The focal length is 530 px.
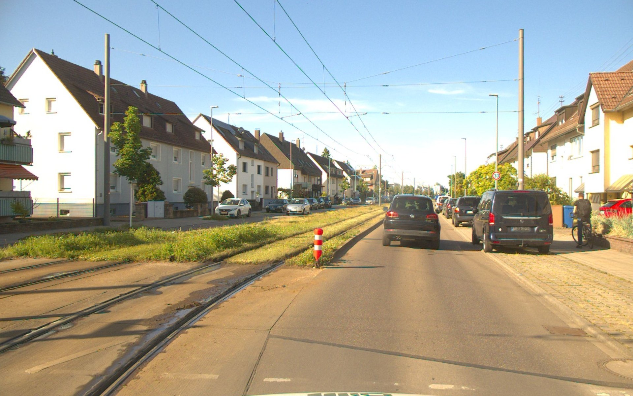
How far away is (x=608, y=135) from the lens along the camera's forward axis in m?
31.0

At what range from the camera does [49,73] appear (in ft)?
129

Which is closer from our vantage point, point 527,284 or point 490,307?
point 490,307

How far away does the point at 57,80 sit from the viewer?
3897 cm

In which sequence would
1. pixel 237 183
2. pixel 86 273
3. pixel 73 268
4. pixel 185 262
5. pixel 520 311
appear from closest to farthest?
pixel 520 311 < pixel 86 273 < pixel 73 268 < pixel 185 262 < pixel 237 183

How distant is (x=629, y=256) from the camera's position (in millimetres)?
14208

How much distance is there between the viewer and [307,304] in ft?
24.9

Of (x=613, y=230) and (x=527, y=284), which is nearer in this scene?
(x=527, y=284)

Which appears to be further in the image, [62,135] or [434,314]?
[62,135]

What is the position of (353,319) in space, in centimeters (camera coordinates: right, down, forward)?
(41, 153, 682)

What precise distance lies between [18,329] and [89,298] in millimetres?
1841

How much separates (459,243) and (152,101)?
142ft

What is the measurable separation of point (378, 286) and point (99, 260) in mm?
6798

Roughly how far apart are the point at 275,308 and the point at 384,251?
8.78 m

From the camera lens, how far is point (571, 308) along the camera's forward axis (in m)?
7.97

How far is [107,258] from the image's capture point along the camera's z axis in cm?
1242

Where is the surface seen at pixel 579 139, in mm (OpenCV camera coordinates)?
(18994, -3854, 39258)

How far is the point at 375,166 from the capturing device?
7590 cm

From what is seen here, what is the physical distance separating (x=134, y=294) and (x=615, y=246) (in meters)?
14.4

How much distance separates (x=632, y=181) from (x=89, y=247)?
1071 inches

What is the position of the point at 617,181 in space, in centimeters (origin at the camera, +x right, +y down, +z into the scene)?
(1702, -73, 3065)

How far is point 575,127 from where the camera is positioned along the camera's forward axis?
123ft

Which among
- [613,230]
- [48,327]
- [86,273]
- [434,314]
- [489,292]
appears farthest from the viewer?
[613,230]
